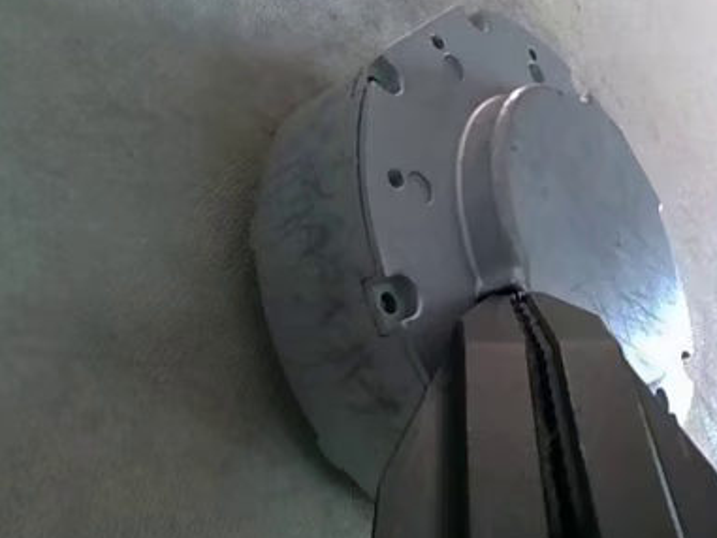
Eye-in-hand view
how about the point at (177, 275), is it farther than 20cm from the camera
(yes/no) No
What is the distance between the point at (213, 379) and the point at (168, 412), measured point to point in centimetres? 0.9cm
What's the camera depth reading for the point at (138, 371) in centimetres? 10.7cm
